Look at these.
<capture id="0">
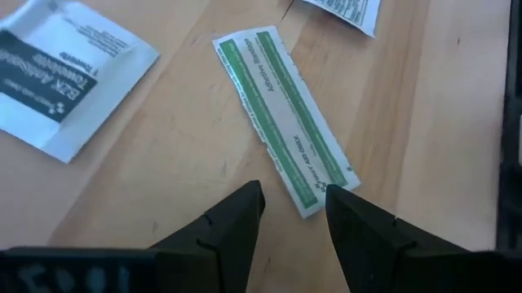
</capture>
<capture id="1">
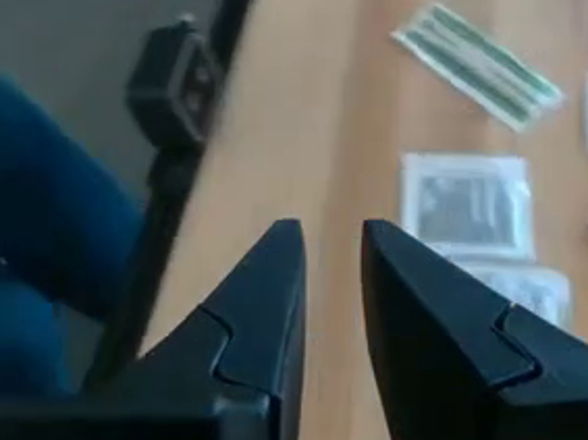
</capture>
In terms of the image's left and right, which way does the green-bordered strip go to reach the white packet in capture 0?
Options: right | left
left
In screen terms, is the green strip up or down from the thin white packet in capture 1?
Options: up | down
up
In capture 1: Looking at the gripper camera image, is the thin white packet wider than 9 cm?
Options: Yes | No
No
